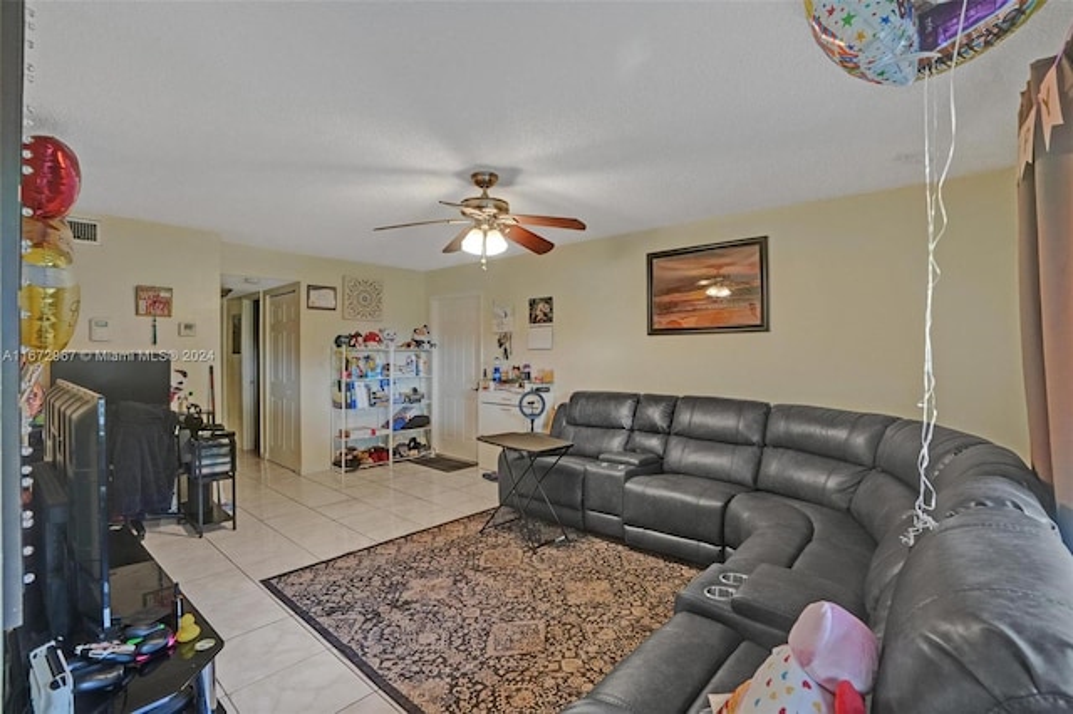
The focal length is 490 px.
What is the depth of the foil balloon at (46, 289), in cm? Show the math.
Opposite edges: (50, 221), (50, 359)
Actual size ~ 32.9 cm
Size in the image = 359 - 221 = 138 px
Depth = focal length * actual size / size in the image = 490 * 32.9 / 138 = 116.8 cm
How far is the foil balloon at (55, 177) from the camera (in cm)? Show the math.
Opposite edges: (51, 136), (51, 220)
Actual size ~ 26.1 cm
Size in the image = 220 - 136 = 84 px
Depth = focal length * actual size / size in the image = 490 * 26.1 / 84 = 152.2 cm
